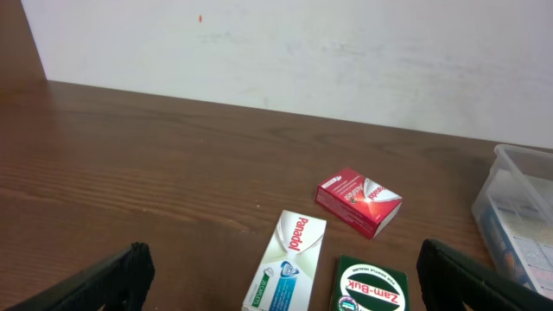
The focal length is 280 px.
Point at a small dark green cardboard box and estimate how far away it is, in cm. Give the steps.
Pixel: (371, 288)
Edges: (335, 282), (407, 282)
Apparent size = 407 - 335 = 72 px
Real size ≈ 6.7 cm
Depth = focal length * real size / apparent size = 280 * 6.7 / 72 = 26.1 cm
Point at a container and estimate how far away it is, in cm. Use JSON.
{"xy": [513, 203], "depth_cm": 30.2}
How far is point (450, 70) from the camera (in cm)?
53.8
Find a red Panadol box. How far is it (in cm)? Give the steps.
Pixel: (350, 194)
Edges: (328, 178), (388, 220)
Apparent size = sqrt((388 - 328)^2 + (220 - 178)^2) = 73 px
Real size ≈ 8.8 cm
Depth = focal length * real size / apparent size = 280 * 8.8 / 73 = 33.8 cm
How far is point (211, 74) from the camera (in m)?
0.58
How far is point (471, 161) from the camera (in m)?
0.52
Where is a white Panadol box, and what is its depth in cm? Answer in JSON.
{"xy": [279, 293], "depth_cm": 23.1}
